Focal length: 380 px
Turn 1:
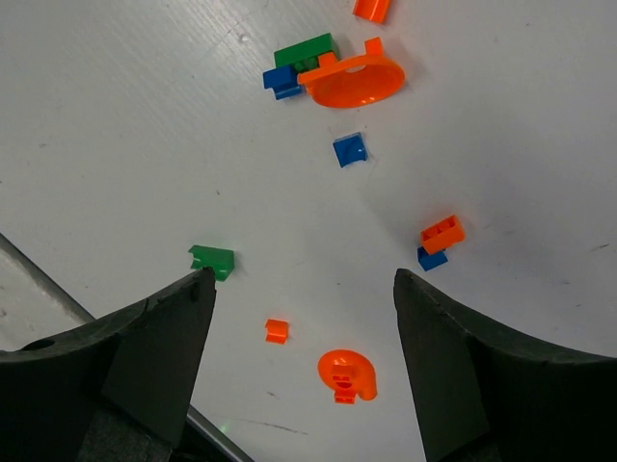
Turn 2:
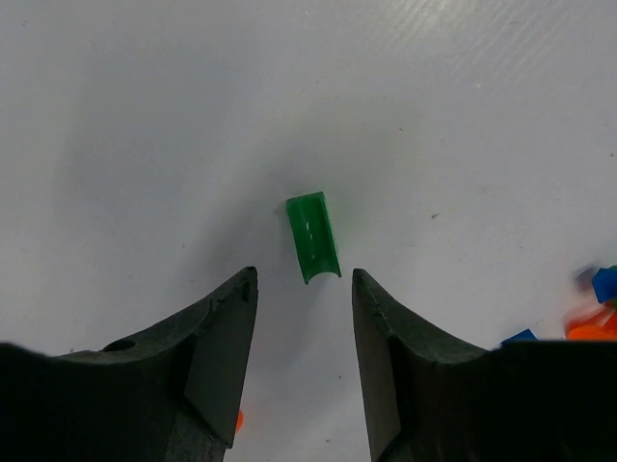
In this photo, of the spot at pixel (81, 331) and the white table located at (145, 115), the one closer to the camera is the white table located at (145, 115).
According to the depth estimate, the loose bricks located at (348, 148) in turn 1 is 22.2 centimeters from the camera.
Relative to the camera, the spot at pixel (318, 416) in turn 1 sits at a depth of 34.3 centimeters.
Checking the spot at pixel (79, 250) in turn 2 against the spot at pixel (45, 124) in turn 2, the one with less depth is the spot at pixel (45, 124) in turn 2.
